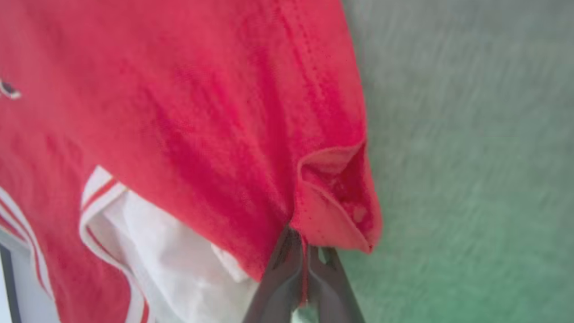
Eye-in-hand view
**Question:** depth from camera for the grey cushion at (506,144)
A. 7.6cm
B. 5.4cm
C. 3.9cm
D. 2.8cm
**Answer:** A

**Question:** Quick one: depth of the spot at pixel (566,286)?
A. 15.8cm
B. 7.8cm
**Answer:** B

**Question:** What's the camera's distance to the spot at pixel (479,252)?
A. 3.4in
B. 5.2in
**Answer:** A

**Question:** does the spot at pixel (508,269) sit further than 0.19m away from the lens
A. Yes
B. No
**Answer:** B

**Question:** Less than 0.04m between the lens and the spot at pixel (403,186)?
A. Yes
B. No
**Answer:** B

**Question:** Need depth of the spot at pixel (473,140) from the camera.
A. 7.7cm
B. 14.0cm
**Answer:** A

